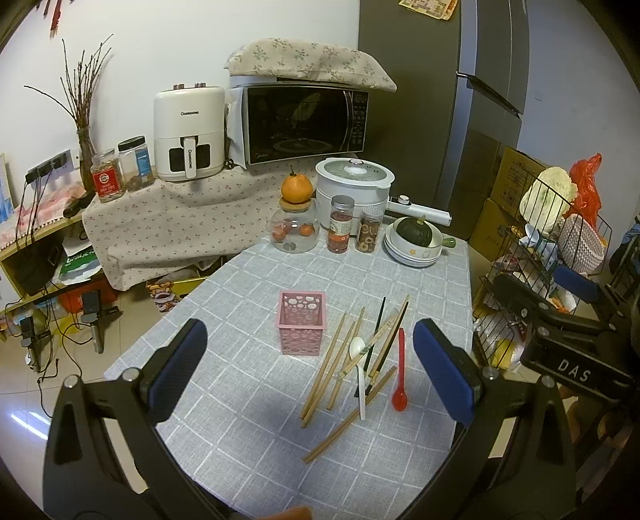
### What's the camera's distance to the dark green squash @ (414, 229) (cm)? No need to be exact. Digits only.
59

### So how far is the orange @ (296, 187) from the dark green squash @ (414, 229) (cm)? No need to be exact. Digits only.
32

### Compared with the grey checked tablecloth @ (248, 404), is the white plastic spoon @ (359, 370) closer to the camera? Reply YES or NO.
NO

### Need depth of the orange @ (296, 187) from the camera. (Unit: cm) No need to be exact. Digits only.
58

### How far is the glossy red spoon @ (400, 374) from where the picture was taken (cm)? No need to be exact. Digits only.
38

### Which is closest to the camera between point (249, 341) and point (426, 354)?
point (426, 354)

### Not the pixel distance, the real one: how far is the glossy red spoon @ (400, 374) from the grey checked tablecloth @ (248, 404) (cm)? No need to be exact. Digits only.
27

